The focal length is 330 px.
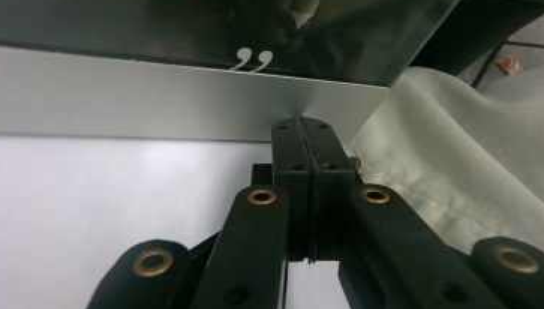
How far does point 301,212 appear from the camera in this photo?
0.083 metres

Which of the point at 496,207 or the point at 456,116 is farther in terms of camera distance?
the point at 456,116

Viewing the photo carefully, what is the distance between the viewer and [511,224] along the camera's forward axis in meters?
0.125

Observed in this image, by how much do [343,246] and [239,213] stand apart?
3.0 centimetres

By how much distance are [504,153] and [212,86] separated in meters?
0.138

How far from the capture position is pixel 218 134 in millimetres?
122

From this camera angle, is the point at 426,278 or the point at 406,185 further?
the point at 406,185

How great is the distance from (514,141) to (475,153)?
2.3cm

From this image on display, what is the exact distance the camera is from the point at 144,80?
0.105 m

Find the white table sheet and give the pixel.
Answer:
[72,198]

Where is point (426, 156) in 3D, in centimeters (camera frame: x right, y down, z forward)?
(7.7, 0.1, 16.0)

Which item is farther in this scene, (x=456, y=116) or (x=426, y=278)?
(x=456, y=116)

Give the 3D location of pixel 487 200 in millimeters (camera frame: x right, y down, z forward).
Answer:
(91, 19, 135)

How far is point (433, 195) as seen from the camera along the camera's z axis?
0.477ft

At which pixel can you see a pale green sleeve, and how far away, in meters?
(484, 153), 0.147 meters

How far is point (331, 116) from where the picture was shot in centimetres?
12.5

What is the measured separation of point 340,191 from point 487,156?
104mm

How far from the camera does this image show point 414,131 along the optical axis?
0.566ft

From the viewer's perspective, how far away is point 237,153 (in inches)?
5.01
